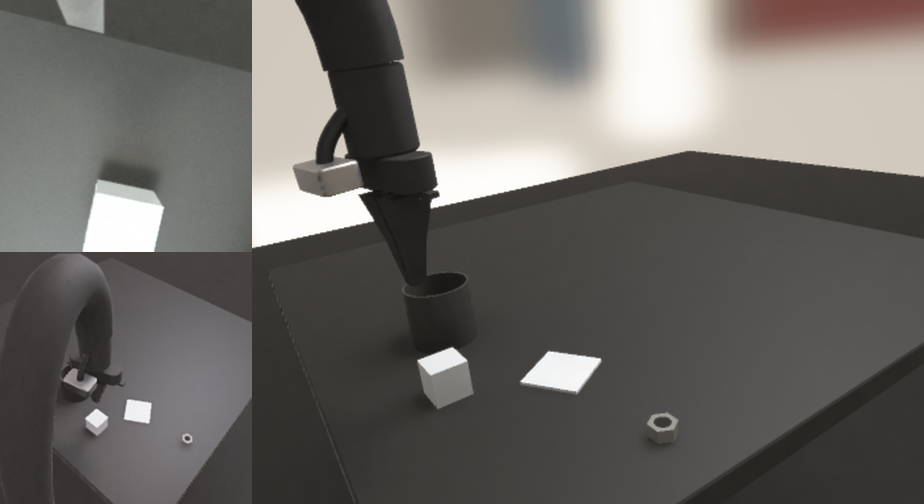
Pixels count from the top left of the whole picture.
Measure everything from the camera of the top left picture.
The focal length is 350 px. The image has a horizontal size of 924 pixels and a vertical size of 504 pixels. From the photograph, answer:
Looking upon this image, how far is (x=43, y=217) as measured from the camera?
0.815 feet

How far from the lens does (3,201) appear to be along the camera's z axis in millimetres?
246

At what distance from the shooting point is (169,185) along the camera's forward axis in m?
0.253

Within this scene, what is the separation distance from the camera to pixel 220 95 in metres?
0.253

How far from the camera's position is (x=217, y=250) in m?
0.258

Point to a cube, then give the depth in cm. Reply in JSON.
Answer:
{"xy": [122, 226], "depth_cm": 21.0}

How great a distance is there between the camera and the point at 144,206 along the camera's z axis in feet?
0.691

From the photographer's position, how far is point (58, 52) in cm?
24.4

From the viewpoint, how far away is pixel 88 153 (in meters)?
0.248
